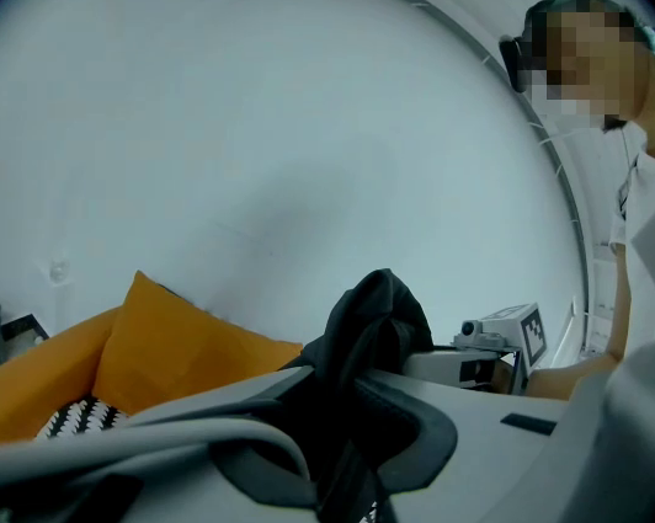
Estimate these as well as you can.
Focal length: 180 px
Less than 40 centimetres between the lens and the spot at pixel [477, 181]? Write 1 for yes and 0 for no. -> 0
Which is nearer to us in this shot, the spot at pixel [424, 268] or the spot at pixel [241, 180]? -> spot at pixel [241, 180]
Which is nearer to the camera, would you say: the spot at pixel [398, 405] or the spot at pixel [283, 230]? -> spot at pixel [398, 405]
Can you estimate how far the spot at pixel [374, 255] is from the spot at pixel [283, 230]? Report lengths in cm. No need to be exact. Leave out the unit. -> 31
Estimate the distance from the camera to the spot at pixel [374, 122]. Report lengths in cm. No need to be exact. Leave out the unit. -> 62
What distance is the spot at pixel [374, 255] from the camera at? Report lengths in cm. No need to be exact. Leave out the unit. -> 63
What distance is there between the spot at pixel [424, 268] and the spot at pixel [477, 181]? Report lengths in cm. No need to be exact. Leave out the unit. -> 56
